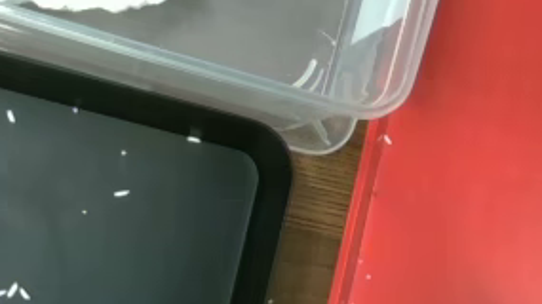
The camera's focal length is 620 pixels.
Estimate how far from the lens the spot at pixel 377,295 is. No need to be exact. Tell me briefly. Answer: About 33 centimetres.
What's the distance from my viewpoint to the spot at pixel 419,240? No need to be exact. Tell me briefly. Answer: Close to 34 centimetres.
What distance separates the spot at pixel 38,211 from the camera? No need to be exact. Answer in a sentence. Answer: It's roughly 31 centimetres from the lens.
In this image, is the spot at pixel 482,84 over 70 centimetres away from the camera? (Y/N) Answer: N
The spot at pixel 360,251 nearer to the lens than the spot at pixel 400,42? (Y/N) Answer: N
